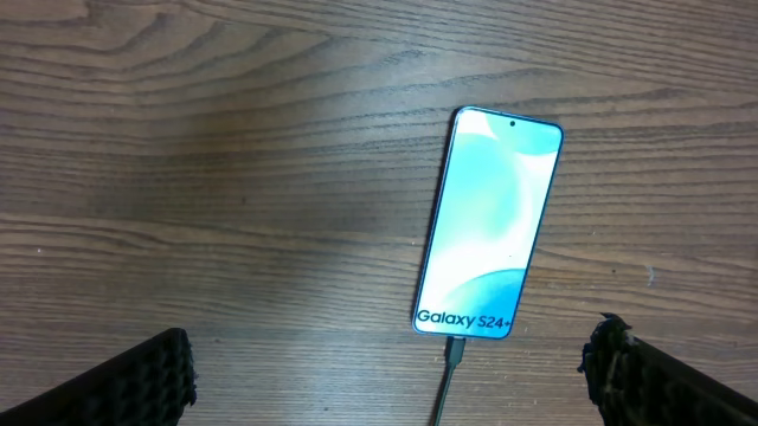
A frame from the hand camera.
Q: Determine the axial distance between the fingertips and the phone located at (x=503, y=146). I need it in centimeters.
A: about 17.0 cm
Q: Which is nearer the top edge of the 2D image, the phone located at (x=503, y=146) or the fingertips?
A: the phone located at (x=503, y=146)
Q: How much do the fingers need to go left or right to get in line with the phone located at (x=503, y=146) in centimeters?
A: 8.0 cm to the right
